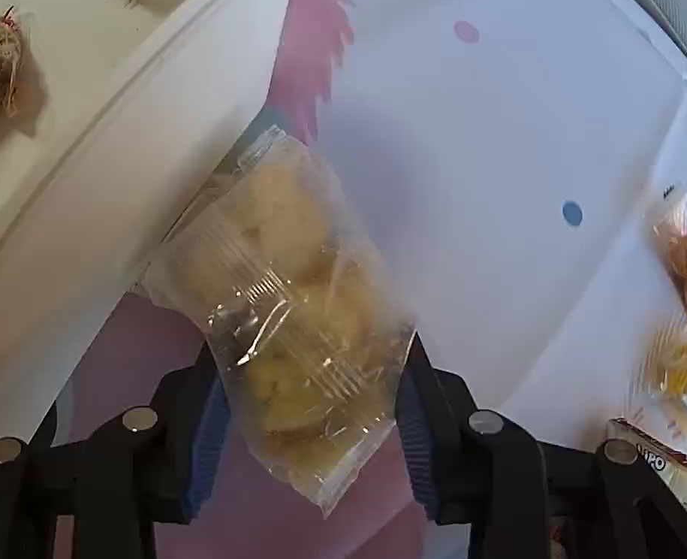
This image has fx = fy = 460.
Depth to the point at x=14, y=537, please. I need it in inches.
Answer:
1.9 inches
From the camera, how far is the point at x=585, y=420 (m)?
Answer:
0.154 metres
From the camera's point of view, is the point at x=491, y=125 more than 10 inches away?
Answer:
nope
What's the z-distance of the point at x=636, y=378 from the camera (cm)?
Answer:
16.1 centimetres
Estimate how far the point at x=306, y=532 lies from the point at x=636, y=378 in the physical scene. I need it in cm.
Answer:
13.9 centimetres
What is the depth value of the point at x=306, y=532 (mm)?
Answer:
131 millimetres
